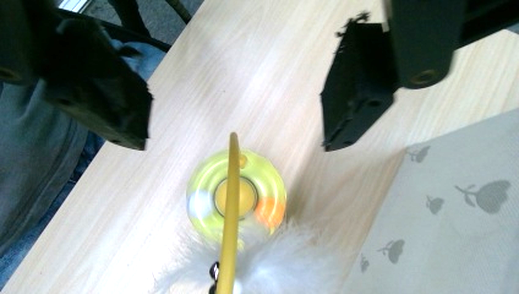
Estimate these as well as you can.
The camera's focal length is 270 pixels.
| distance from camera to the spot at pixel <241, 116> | 30.0 centimeters |
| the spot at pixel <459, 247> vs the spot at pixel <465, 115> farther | the spot at pixel <465, 115> |
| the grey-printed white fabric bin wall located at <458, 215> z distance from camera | 15.3 centimeters |
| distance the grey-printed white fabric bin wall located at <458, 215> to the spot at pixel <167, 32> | 114.2 centimeters |
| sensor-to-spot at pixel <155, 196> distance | 28.3 centimeters |
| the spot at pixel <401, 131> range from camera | 29.3 centimeters |
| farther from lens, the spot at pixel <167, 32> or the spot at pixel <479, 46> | the spot at pixel <167, 32> |
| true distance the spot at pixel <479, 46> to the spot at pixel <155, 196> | 41.1 centimeters |
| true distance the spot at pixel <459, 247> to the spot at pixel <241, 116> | 22.2 centimeters |
